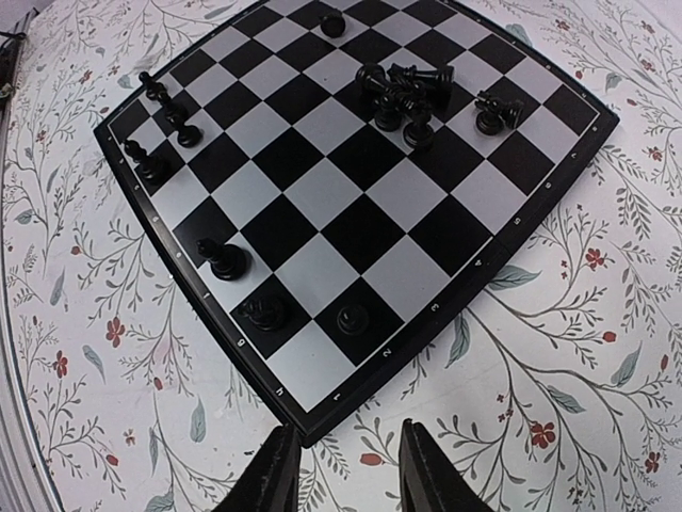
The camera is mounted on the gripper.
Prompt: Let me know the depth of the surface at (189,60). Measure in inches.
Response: Around 9.5 in

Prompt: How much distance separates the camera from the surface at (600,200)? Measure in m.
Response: Around 0.191 m

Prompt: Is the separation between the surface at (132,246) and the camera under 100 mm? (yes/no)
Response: No

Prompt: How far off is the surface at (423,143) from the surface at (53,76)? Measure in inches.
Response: Around 16.9 in

